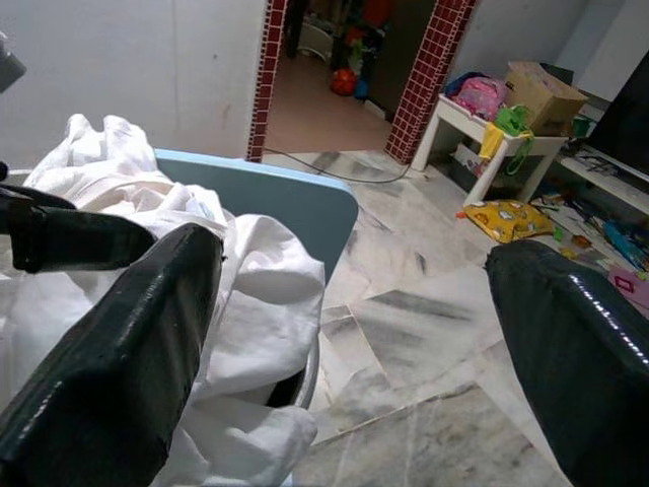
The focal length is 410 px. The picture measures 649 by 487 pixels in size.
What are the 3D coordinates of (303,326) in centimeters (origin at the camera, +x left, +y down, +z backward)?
(1.4, 6.5, -31.1)

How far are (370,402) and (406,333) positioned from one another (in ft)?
0.842

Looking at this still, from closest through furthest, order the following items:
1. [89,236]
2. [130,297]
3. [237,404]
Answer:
[130,297] → [89,236] → [237,404]

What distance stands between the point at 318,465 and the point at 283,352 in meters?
0.676

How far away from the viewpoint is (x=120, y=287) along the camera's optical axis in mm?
71

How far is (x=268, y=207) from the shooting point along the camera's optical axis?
50.8 cm

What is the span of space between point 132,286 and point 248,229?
26.8 cm

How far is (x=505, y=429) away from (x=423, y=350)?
265 millimetres

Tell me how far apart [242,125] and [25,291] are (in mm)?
1350

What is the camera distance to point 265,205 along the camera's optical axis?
19.90 inches

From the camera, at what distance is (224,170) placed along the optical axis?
47.7 centimetres

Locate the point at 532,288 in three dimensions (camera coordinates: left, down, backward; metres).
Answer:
(-0.041, 0.009, -0.079)

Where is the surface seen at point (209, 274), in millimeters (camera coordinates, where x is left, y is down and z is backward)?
(24, 7, -87)

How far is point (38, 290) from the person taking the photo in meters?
0.220

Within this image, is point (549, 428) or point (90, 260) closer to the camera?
point (549, 428)

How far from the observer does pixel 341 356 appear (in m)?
1.050

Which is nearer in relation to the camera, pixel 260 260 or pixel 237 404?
pixel 237 404

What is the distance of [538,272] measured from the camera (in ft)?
0.256

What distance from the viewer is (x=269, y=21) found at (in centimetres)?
132.8

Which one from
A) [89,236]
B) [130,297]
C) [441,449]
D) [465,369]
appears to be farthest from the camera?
[465,369]

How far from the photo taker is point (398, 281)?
1326 millimetres

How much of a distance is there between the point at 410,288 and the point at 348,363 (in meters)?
0.382

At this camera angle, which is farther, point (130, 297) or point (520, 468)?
point (520, 468)
